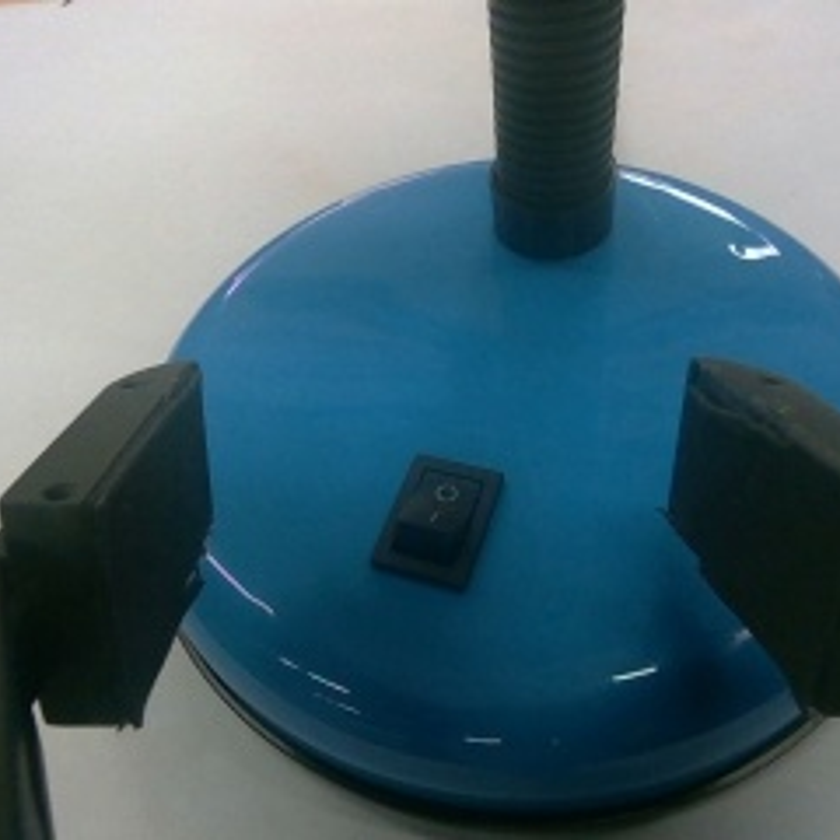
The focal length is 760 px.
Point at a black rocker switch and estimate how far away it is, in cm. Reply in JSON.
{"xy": [435, 523], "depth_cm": 11.7}
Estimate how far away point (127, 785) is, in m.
0.13
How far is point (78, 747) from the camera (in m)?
0.13
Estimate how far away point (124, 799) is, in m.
0.12
